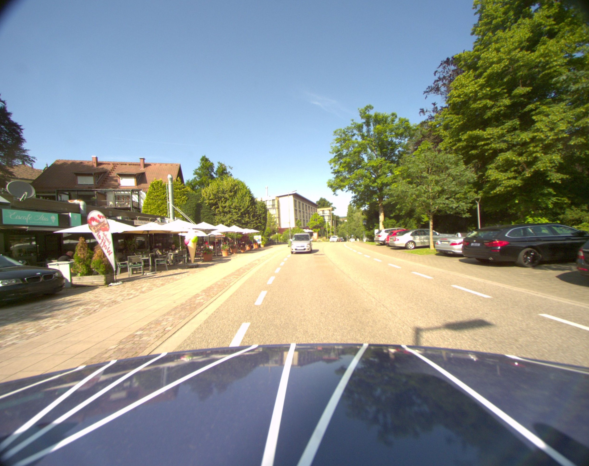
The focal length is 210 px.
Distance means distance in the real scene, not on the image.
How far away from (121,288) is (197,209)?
2278 centimetres

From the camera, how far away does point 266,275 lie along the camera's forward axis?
351 inches

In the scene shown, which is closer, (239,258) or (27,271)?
(27,271)

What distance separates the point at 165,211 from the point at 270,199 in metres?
40.3

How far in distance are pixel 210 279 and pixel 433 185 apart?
1240 centimetres

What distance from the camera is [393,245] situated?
16.0m

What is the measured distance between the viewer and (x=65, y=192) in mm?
28801

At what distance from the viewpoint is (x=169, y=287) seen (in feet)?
24.4

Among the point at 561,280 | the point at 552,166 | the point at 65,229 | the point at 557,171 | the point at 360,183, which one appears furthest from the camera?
the point at 360,183

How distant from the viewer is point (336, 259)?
13.3m

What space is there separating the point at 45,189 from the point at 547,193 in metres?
56.5

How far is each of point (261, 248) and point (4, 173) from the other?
107 feet

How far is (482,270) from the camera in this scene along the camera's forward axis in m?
7.98

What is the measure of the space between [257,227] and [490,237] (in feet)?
87.8

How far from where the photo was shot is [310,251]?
678 inches

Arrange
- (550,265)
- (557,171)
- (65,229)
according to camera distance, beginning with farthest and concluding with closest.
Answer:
(557,171) → (65,229) → (550,265)

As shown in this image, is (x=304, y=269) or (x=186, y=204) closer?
(x=304, y=269)

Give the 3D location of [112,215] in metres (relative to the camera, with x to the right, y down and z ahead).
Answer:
(-14.97, -1.39, 17.52)

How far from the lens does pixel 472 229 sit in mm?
58412

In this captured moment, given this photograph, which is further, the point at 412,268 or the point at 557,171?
the point at 557,171

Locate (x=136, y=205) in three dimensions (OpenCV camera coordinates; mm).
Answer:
(-23881, -4170, 32344)

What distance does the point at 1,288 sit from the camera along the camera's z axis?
17.1ft

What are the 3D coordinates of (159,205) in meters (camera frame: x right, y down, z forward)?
(-17.26, -3.52, 27.47)
